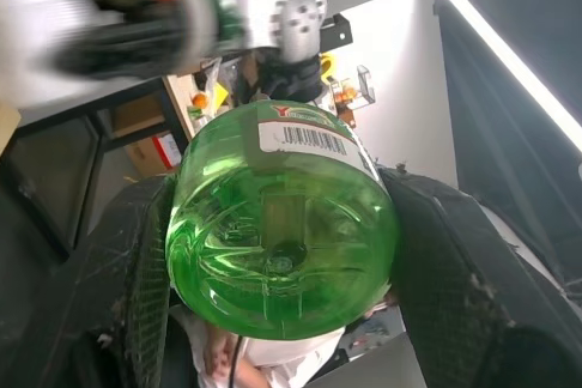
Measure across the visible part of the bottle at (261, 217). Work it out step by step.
True size ≈ 4.0 cm
Endpoints: (174, 202), (395, 241)
Size in pixels = sqrt((395 - 174)^2 + (241 - 202)^2) = 224 px
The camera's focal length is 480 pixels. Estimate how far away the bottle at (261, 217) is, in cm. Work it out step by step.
Depth = focal length * true size / size in pixels = 480 * 4.0 / 224 = 8.6 cm
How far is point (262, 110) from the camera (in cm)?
9.8
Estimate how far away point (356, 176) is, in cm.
8.0
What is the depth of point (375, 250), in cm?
8.3
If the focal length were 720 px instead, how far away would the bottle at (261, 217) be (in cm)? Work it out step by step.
Depth = focal length * true size / size in pixels = 720 * 4.0 / 224 = 12.9 cm
